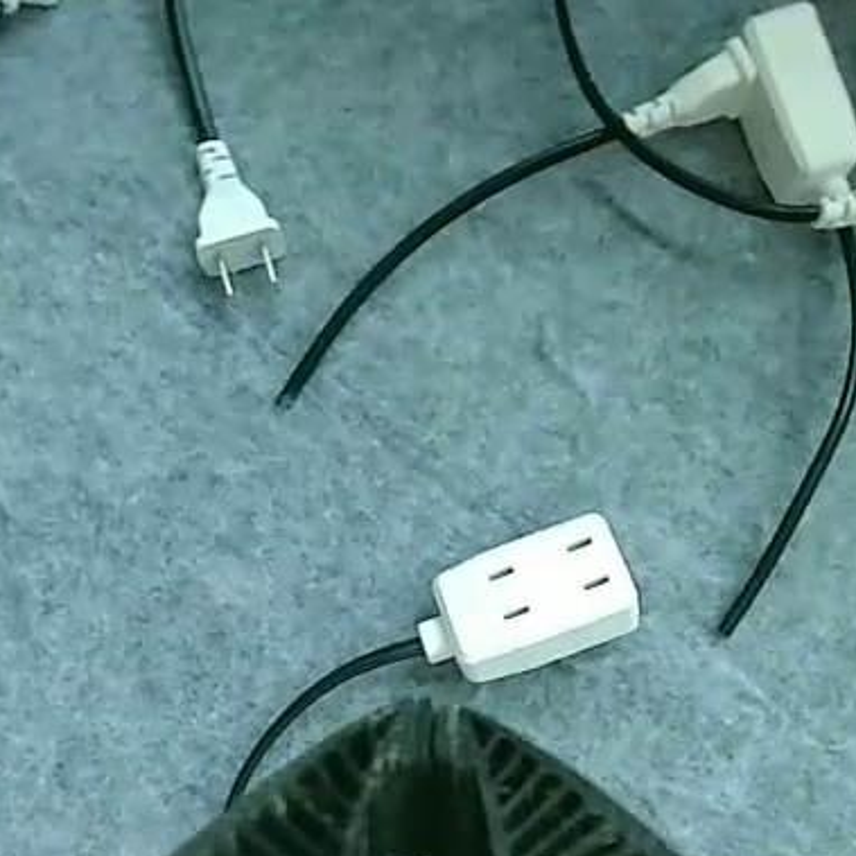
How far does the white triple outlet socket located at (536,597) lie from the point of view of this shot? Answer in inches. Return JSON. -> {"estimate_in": 10.0}
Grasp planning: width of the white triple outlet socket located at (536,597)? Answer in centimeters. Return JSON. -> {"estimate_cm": 3.2}
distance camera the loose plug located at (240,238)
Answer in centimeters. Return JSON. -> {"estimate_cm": 27.9}
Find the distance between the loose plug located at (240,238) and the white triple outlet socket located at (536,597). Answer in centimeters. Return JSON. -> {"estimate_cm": 12.8}
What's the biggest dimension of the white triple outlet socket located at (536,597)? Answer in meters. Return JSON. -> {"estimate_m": 0.055}
